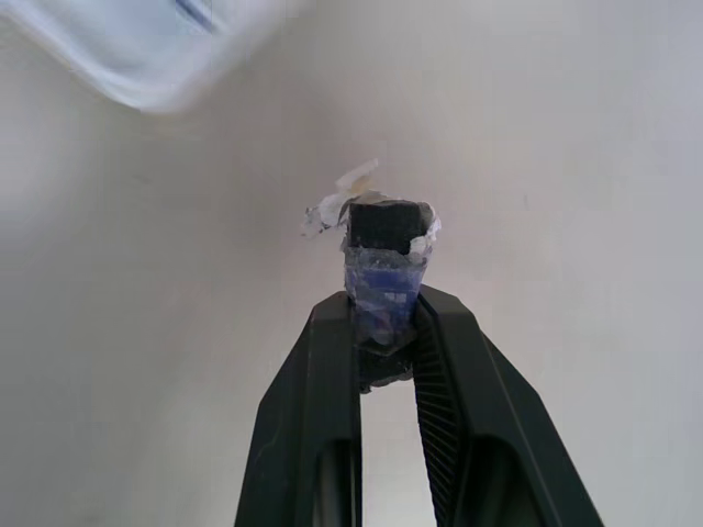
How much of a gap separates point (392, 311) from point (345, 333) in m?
0.01

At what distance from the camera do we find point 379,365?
87mm

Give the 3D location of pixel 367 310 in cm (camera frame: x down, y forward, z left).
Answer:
(0.9, 8.4, -0.4)

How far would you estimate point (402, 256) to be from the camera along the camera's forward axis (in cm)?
8.1

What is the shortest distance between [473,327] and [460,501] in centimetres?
2.7

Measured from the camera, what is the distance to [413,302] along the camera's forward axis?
0.274ft

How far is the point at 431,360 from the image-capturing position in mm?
74

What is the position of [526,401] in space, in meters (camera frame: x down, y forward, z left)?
(0.020, 0.063, -0.026)

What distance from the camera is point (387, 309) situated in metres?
0.08

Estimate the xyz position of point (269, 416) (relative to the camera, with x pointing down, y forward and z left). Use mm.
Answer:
(22, 63, 11)

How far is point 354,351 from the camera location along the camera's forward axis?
6.9cm

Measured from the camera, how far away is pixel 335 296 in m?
0.09

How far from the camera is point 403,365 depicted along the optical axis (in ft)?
0.29

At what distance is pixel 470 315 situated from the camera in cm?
7.6
